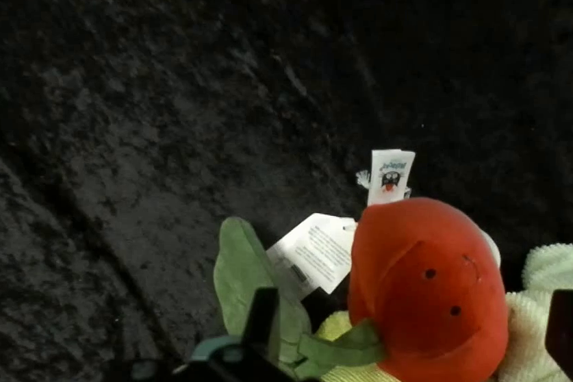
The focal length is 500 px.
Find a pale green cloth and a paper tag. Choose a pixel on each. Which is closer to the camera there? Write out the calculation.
Pale green cloth: pixel (571, 268), depth ≈ 23.1 cm
Paper tag: pixel (320, 251), depth ≈ 26.8 cm
Compare the depths: 23.1 < 26.8
Closer: pale green cloth
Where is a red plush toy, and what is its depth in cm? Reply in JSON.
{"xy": [428, 296], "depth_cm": 19.2}
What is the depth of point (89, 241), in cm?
28.8
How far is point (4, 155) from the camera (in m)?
0.290
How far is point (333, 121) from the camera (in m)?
0.261
